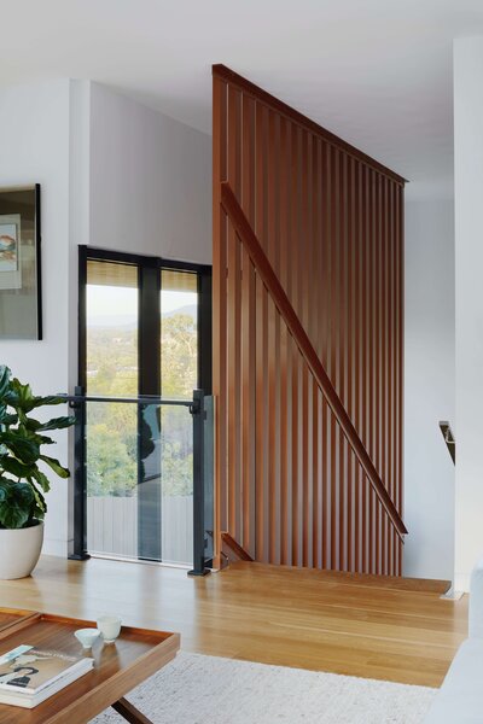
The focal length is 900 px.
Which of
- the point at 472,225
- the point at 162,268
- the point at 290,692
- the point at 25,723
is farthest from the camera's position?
the point at 162,268

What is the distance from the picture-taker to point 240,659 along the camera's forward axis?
3.55 m

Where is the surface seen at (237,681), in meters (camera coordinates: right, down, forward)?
(-0.02, 1.17, 3.30)

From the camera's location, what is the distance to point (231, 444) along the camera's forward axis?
521cm

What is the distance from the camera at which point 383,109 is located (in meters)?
6.02

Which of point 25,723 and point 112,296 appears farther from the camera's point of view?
point 112,296

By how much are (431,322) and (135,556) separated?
5.68 meters

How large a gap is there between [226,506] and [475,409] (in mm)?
1530

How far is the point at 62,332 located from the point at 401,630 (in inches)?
104

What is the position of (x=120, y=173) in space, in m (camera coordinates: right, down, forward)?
(-0.76, -1.19, 5.66)

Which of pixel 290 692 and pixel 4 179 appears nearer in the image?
pixel 290 692

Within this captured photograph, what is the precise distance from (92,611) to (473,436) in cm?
206

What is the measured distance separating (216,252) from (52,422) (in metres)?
1.32

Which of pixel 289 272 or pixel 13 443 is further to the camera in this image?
pixel 289 272

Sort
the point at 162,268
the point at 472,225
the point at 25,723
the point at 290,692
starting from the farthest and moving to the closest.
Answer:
the point at 162,268 > the point at 472,225 > the point at 290,692 > the point at 25,723

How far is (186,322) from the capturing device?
6789 millimetres

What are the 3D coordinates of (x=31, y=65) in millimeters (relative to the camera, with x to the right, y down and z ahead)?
(-1184, -1675, 5078)

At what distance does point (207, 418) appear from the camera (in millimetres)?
4969

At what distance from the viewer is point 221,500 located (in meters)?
5.09

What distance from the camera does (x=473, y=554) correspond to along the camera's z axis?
14.9 feet

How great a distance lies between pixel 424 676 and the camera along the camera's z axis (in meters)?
3.35

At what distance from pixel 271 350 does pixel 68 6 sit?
96.1 inches

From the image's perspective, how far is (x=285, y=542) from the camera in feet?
19.2
